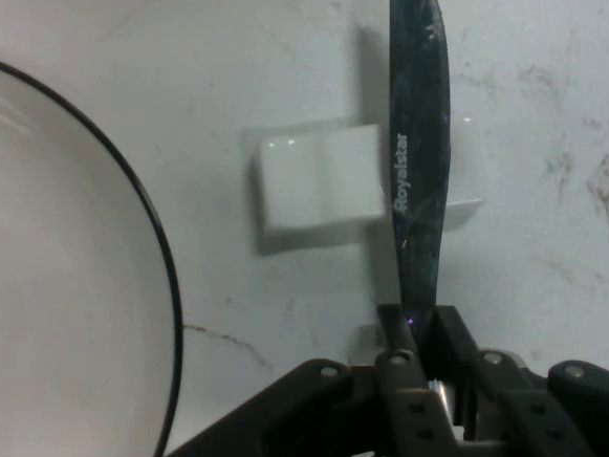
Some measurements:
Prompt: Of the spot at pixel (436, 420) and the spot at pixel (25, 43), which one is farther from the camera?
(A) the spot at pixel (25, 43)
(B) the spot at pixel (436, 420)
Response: (A)

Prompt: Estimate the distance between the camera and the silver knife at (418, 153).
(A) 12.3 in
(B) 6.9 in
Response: (B)

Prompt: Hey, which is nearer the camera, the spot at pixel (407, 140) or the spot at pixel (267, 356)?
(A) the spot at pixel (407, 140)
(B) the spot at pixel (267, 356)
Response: (A)

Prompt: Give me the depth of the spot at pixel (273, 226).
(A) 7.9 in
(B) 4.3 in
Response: (A)

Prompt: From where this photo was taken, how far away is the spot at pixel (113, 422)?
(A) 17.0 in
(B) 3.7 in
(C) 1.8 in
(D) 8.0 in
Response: (D)

